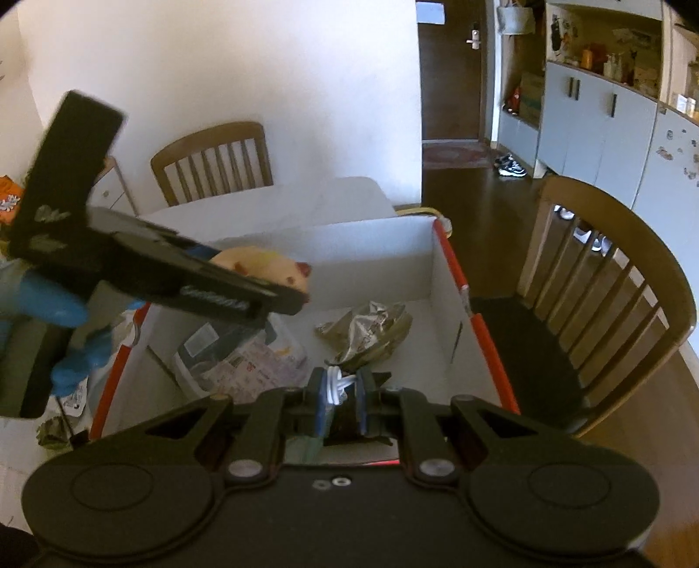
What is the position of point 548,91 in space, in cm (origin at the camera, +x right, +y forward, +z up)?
(142.3, 155.7, 142.6)

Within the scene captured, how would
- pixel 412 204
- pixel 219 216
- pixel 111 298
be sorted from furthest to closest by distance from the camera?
pixel 412 204, pixel 219 216, pixel 111 298

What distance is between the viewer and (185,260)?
13.9 cm

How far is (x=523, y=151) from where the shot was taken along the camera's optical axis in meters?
2.152

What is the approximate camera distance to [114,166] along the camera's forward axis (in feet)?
3.434

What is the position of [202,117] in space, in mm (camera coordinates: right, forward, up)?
(-534, 1024, 692)

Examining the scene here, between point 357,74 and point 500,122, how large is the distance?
2.064m

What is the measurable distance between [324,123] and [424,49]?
1858 millimetres

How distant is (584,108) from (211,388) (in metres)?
2.247

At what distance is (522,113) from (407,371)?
2648 mm

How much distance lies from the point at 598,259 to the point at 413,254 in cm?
174.0

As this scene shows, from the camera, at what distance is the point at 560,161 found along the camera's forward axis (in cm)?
172.2

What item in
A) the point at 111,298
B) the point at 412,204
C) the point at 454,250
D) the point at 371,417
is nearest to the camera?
the point at 371,417

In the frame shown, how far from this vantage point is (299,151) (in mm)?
1182

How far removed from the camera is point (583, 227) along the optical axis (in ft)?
5.211

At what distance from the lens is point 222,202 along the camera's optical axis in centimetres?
60.1

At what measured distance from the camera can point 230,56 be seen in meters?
0.871

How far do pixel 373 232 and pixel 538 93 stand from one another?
2.423 meters

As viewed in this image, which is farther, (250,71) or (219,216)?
(250,71)

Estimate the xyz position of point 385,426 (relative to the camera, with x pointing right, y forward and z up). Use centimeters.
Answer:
(1.3, 9.4, -3.9)

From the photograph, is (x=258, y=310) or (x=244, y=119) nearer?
(x=258, y=310)

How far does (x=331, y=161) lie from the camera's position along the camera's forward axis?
122.2 centimetres

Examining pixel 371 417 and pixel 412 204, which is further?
pixel 412 204
